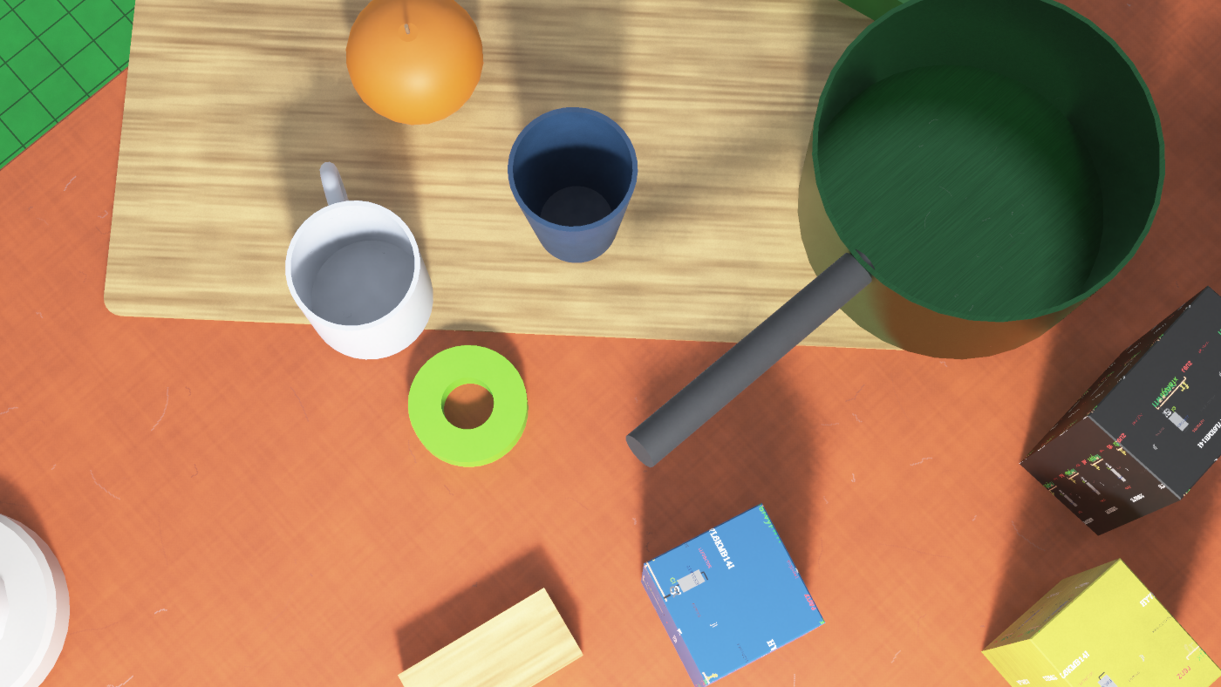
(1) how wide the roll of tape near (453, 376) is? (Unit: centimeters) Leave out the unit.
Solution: 7.2
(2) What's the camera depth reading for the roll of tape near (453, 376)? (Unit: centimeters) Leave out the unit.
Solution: 111.4
